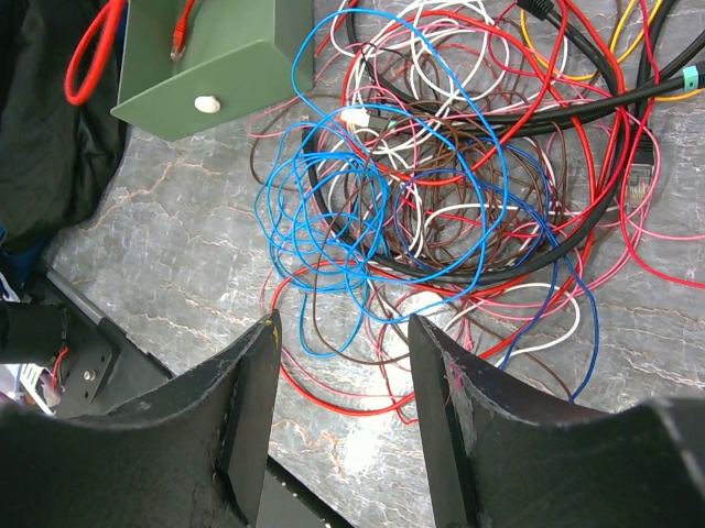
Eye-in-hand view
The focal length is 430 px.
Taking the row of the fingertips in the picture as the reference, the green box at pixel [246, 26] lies above it.
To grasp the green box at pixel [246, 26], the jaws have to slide left.
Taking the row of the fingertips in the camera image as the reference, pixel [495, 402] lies below it.
